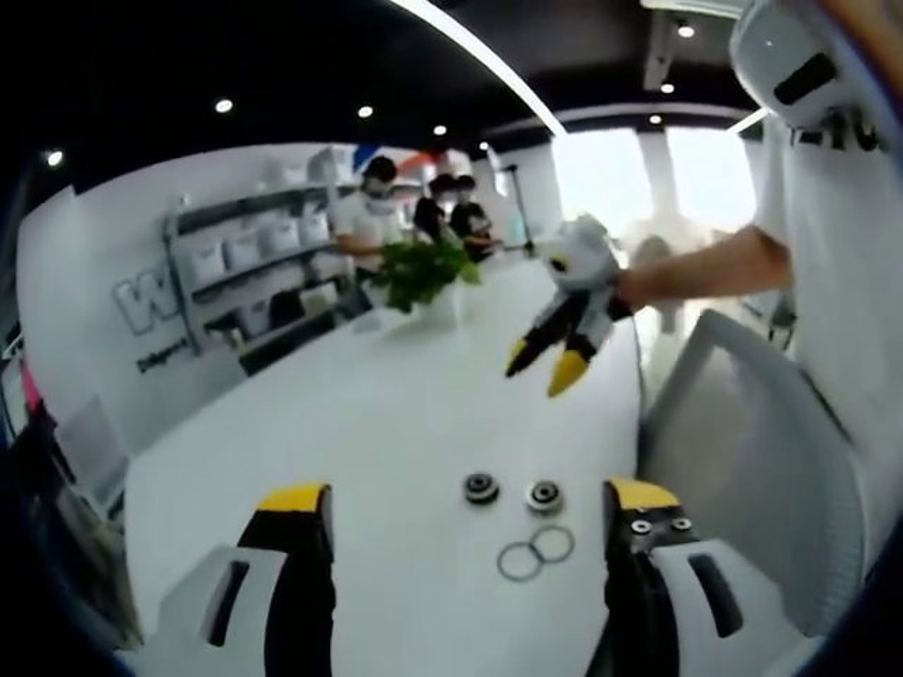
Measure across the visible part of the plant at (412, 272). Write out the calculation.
Actual size ~ 29.8 cm
Endpoints: (378, 287), (463, 250)
Apparent size = sqrt((463 - 378)**2 + (287 - 250)**2) = 93 px
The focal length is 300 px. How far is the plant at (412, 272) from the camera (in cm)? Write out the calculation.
Distance from the camera = focal length * actual size / apparent size = 300 * 29.8 / 93 = 96.1 cm
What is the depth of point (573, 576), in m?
0.202
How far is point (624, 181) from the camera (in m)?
3.931
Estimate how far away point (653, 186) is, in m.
3.685
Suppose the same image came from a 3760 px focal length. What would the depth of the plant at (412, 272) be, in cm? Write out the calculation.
Distance from the camera = focal length * actual size / apparent size = 3760 * 29.8 / 93 = 1204.8 cm
